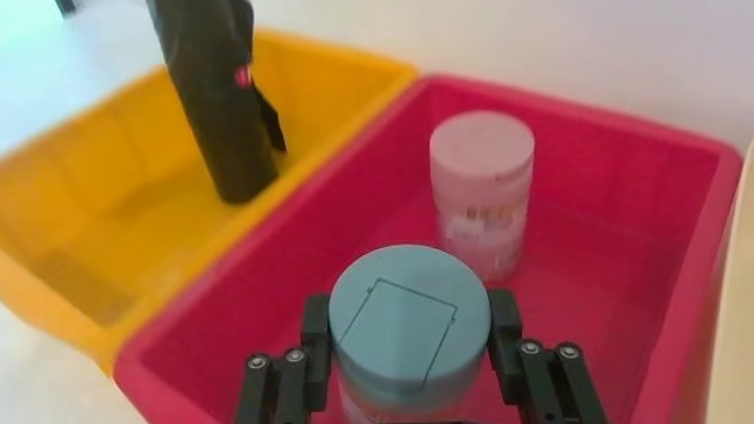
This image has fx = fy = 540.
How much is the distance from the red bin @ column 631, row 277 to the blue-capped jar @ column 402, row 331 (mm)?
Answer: 186 millimetres
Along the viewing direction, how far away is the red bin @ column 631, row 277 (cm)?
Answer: 29 centimetres
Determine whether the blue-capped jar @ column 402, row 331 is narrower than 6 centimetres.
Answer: yes
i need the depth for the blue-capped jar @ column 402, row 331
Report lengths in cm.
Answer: 15 centimetres
